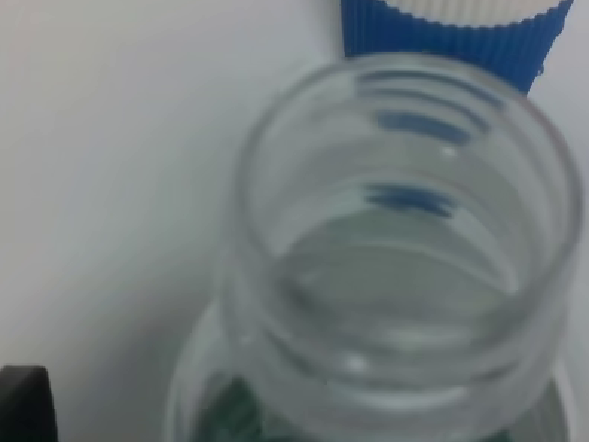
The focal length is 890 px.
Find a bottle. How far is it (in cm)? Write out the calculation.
Location: (368, 415)
Opposite edges: (208, 312), (564, 320)
Size in the image = sqrt((564 - 208)^2 + (320 - 312)^2) = 356 px
True size ≈ 9.9 cm
Depth = focal length * true size / size in the image = 890 * 9.9 / 356 = 24.8 cm
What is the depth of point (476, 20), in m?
0.227
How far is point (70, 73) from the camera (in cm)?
29.5
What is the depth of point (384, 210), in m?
0.270
